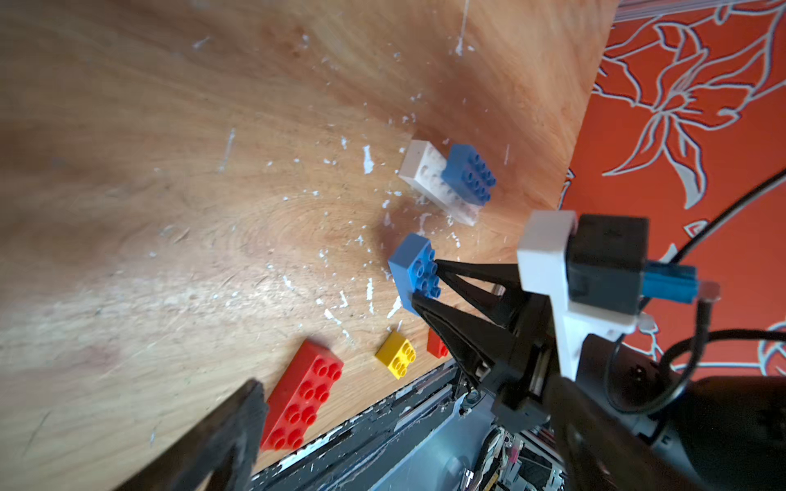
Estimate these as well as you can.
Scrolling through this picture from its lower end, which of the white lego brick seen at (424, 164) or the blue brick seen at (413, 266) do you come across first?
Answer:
the blue brick
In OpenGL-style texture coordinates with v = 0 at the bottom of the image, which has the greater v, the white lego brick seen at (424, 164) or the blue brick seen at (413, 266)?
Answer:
the white lego brick
